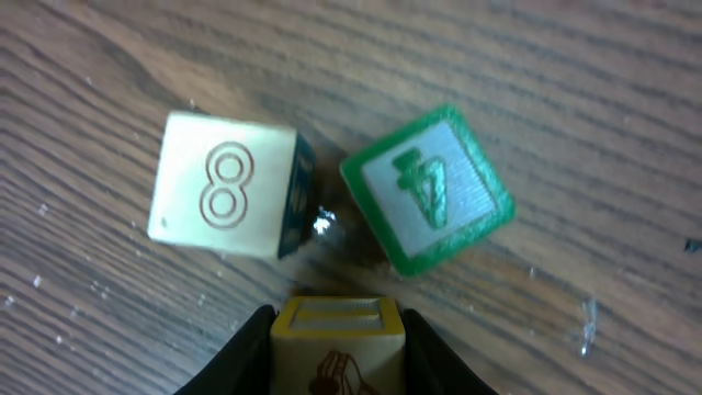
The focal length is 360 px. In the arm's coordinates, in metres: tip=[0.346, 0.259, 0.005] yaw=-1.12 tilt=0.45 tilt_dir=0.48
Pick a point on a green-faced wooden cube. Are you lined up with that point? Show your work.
Green-faced wooden cube: at (430, 193)
Spot straight below the gripper: (346, 326)
Gap right in the image ≈ 0.018 m
Gap up in the image ≈ 0.036 m
Image right, in the arm's axes = (cos(yaw), sin(yaw)) = (cos(-1.12), sin(-1.12)) = (0.436, -0.900)
Image up, in the arm's axes = (-sin(yaw), cos(yaw)) = (0.900, 0.436)
Move = gap right * image right + gap up * image up = 0.018 * (0.436, -0.900) + 0.036 * (0.900, 0.436) = (0.040, -0.001) m
Target = tip + move = (0.346, 0.259) + (0.040, -0.001) = (0.386, 0.258) m
Distance to move = sqrt(0.040^2 + (-0.001)^2) = 0.040 m
Lined up (within 0.02 m)? 0.040 >= 0.02, so no
